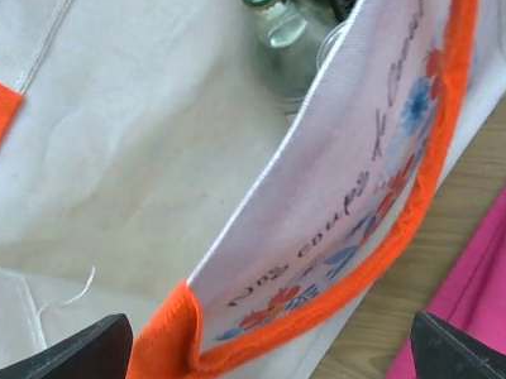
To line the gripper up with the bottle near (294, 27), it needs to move 1.1 cm right.
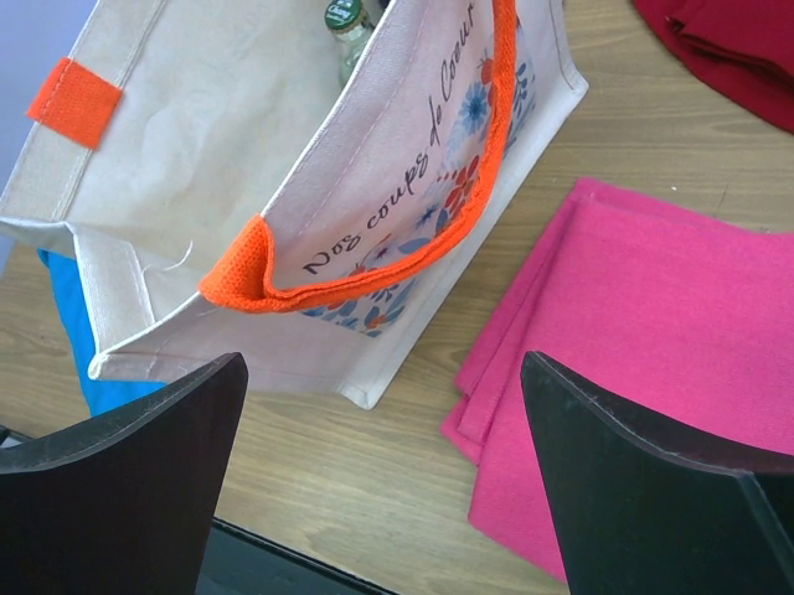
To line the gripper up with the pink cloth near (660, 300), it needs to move 18.3 cm right.
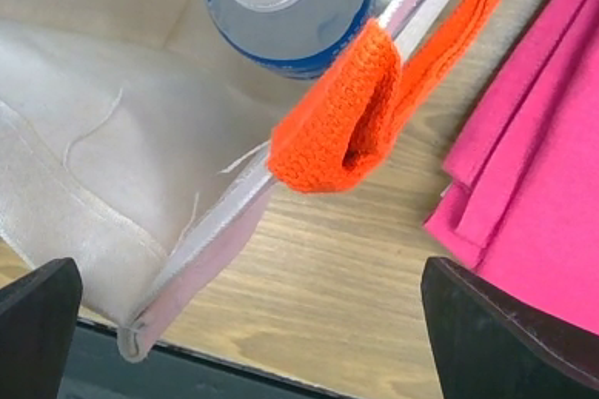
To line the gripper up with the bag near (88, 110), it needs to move 5.3 cm left.
